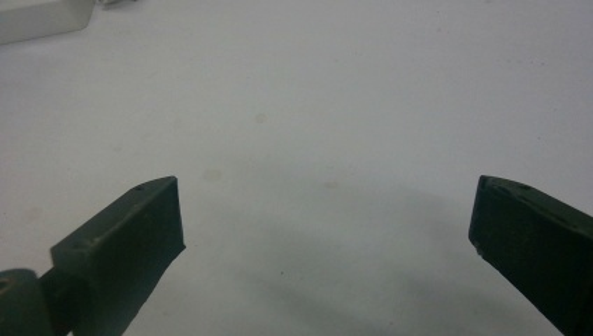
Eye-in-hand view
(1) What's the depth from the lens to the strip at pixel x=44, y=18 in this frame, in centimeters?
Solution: Maybe 23.2 centimetres.
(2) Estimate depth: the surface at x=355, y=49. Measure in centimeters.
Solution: Looks like 20.5 centimetres.
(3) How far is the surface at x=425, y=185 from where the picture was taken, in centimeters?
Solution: Somewhere near 13.9 centimetres.
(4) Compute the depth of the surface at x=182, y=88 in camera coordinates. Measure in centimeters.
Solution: Roughly 19.7 centimetres from the viewpoint.
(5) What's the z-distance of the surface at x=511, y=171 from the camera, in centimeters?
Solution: About 13.9 centimetres from the camera.
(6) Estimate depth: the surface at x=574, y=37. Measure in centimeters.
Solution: The depth is 19.2 centimetres.
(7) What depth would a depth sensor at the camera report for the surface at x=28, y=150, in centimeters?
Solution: It's about 17.6 centimetres away.
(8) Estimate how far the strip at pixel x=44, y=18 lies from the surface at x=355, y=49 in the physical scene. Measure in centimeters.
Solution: Roughly 23.8 centimetres in a straight line.
